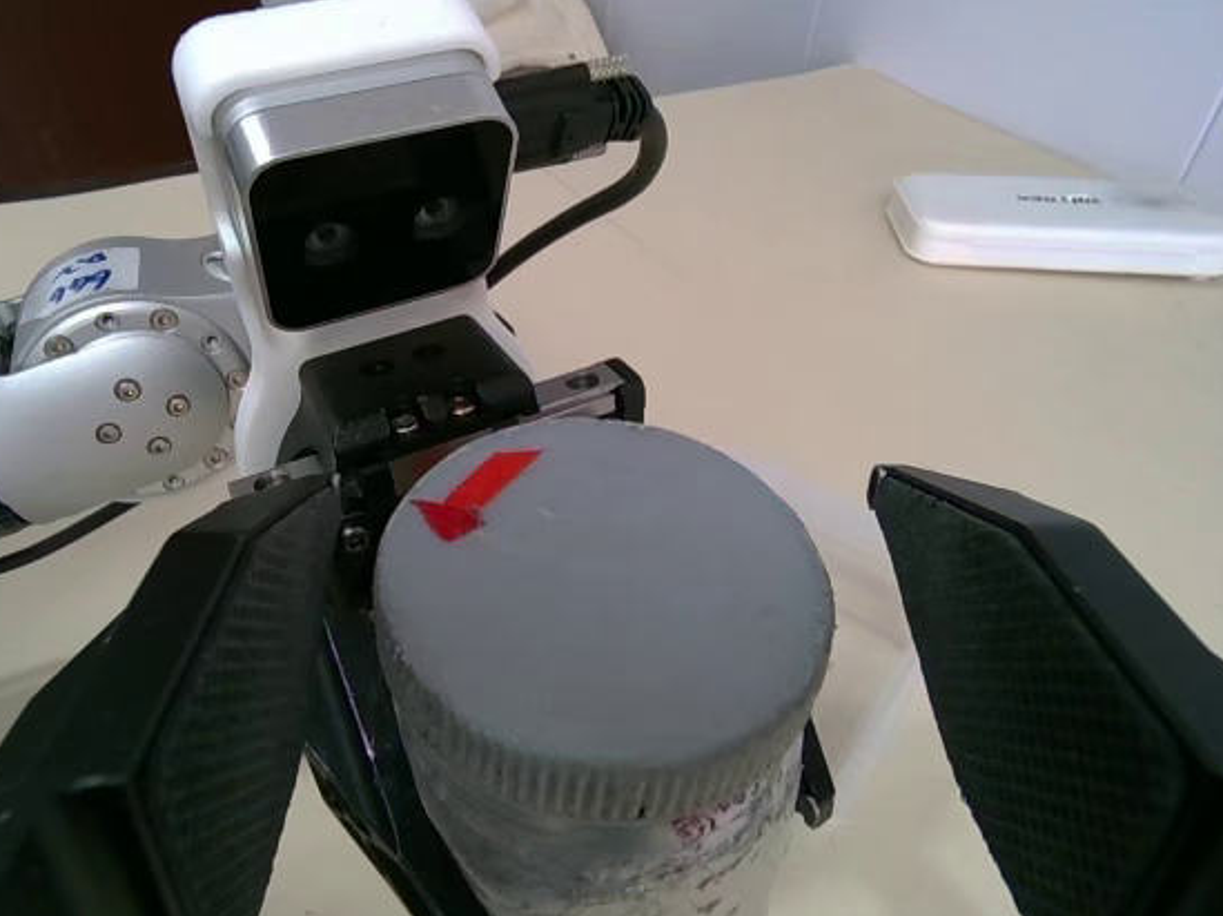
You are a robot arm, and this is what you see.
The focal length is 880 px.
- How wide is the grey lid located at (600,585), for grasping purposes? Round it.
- approximately 0.05m
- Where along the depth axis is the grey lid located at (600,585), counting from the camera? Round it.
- approximately 0.08m
